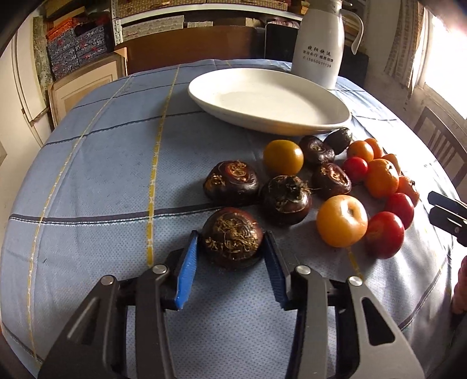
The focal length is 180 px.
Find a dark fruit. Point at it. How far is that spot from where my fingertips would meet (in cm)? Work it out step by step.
Where the fingertips would meet: at (230, 238), depth ≈ 13.1 cm
Dark fruit: at (232, 236), depth ≈ 10.6 cm
Forward = object depth − fingertip depth = 10.6 − 13.1 = -2.5 cm
Right of the fingertips ≈ 0.1 cm
Down from the fingertips ≈ -0.8 cm
Distance = √(forward² + right² + down²) = √((-2.5)² + 0.1² + (-0.8)²) = 2.6 cm
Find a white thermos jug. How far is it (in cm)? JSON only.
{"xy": [318, 52], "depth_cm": 30.9}
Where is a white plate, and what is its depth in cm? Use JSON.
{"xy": [256, 99], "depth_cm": 26.7}
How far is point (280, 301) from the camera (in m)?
0.068
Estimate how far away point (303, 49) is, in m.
0.330
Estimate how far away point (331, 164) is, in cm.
15.5
